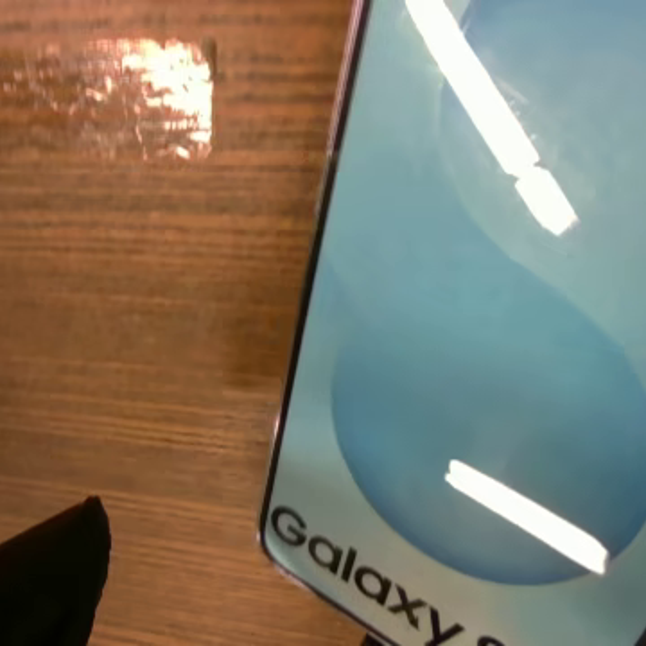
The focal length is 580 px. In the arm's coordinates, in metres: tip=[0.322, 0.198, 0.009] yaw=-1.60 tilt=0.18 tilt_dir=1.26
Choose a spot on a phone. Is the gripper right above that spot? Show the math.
Phone: pixel (643, 187)
Going straight down, the gripper lands at: (400, 487)
Error right in the image ≈ 0.033 m
Error up in the image ≈ 0.055 m
Image right, in the arm's axes = (cos(yaw), sin(yaw)) = (cos(-1.60), sin(-1.60)) = (-0.029, -1.000)
Image up, in the arm's axes = (-sin(yaw), cos(yaw)) = (1.000, -0.029)
Move = error right * image right + error up * image up = 0.033 * (-0.029, -1.000) + 0.055 * (1.000, -0.029) = (0.054, -0.035) m
Goal = tip + move = (0.322, 0.198) + (0.054, -0.035) = (0.376, 0.163) m
Distance to move = sqrt(0.054^2 + (-0.035)^2) = 0.064 m
Lined up (within 0.02 m)? 0.064 >= 0.02, so no
